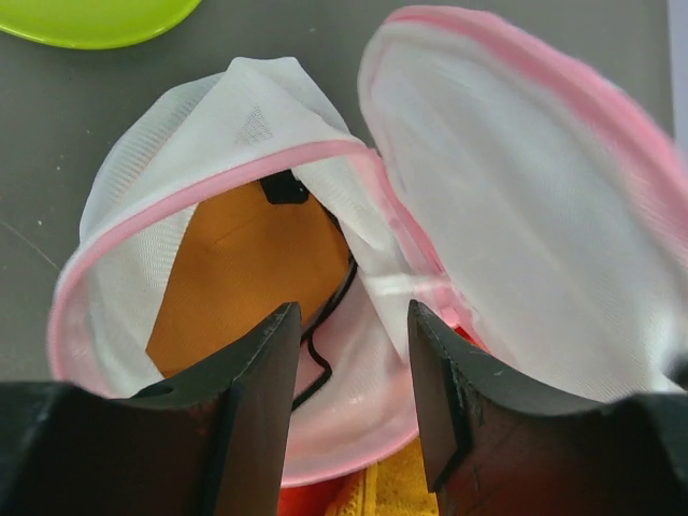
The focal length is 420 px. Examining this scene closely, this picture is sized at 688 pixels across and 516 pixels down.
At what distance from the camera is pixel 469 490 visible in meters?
0.074

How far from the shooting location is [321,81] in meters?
0.269

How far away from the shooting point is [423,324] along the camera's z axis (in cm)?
12.0

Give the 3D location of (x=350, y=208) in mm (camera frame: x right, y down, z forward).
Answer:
(1, -25, 211)

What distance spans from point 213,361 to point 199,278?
160 mm

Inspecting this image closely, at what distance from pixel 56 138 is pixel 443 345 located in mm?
218

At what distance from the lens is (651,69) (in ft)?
1.392

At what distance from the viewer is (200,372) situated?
0.086 meters

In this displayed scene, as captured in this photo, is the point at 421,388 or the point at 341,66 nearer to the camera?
the point at 421,388

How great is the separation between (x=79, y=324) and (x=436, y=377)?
0.486 ft

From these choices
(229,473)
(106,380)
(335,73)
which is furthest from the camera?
(335,73)

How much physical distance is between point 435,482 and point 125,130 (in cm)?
22.3

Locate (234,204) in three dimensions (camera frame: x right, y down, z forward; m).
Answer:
(-0.067, -0.031, 0.245)

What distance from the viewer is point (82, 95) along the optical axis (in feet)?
0.695

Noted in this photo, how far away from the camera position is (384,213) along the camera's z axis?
8.48 inches

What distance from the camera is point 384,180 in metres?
0.205
